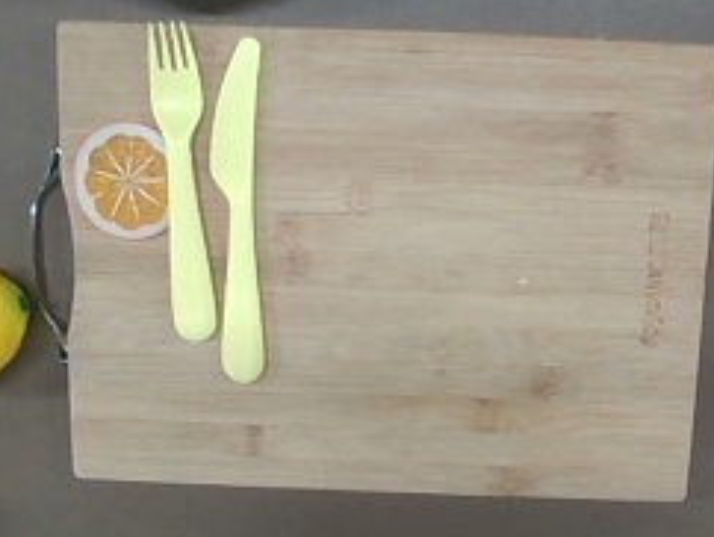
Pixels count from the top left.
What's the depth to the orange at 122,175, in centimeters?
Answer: 57.5
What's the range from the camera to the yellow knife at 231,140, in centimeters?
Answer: 57.1
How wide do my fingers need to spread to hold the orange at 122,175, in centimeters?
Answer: 4.6
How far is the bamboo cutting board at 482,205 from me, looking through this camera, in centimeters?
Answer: 58.1
